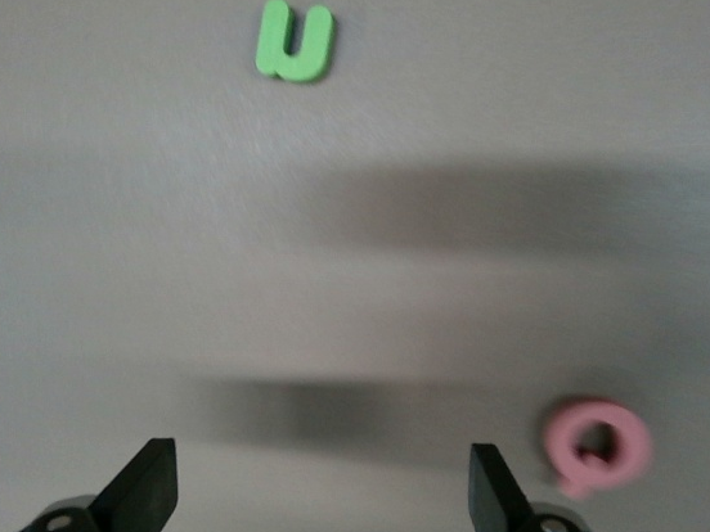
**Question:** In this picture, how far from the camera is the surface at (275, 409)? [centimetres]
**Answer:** 19.7 centimetres.

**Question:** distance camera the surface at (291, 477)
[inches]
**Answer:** 7.9 inches.

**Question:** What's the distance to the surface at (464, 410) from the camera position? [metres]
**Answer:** 0.188 metres.

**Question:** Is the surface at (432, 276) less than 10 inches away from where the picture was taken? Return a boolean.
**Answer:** True

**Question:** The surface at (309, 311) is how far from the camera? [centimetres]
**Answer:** 19.0 centimetres.

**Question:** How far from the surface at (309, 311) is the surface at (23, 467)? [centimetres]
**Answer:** 14.9 centimetres.

